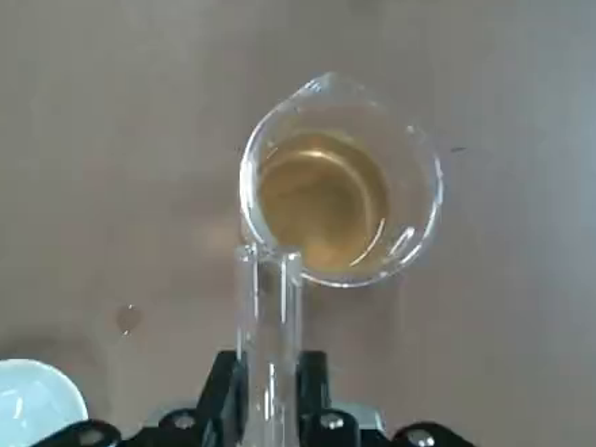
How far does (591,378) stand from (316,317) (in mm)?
170

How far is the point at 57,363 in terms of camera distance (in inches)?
10.34

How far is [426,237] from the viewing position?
7.83 inches

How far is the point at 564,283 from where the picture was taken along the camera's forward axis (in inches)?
12.34

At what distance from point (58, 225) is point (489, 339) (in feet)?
0.800

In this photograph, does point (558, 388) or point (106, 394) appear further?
point (558, 388)

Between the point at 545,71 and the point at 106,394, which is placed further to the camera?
the point at 545,71

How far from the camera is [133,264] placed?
0.274m

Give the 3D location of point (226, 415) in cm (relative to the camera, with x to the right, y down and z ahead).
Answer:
(-1.7, 4.5, 12.5)

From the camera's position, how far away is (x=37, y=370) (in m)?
0.242

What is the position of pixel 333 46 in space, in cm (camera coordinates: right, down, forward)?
(2.1, -10.5, 30.8)

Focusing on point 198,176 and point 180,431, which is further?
point 198,176

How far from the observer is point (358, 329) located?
28.9 centimetres

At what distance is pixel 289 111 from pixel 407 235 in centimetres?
6.8

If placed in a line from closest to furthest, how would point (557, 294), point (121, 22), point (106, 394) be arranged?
point (106, 394) < point (121, 22) < point (557, 294)

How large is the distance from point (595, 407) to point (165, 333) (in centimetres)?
25.0

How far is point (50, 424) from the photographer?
0.792ft

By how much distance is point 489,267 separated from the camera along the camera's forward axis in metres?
0.307

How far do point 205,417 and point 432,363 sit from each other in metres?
0.206

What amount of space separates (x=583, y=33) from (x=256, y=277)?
30.7 centimetres

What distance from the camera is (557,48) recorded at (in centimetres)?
33.3

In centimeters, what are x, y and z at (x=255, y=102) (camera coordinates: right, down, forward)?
(-2.4, -6.9, 29.6)

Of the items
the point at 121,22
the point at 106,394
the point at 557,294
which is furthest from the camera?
the point at 557,294
